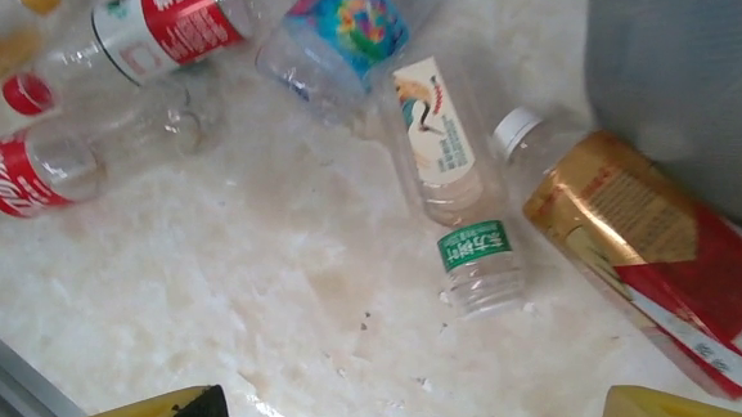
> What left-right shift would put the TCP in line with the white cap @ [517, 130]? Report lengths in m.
right by 0.060 m
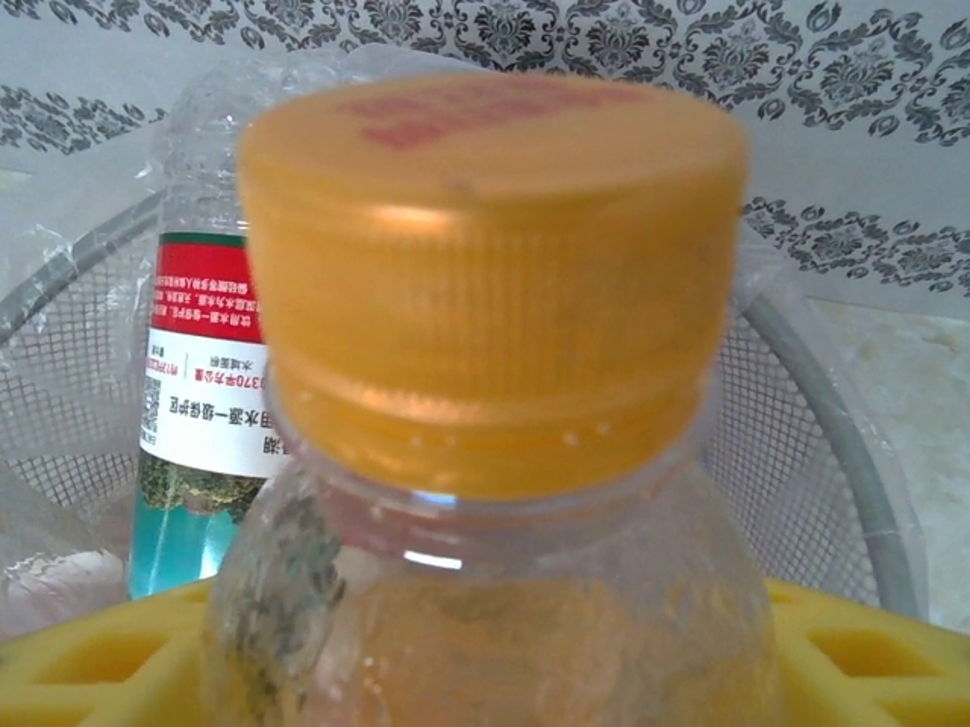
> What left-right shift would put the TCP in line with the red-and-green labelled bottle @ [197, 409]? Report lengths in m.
left by 0.055 m
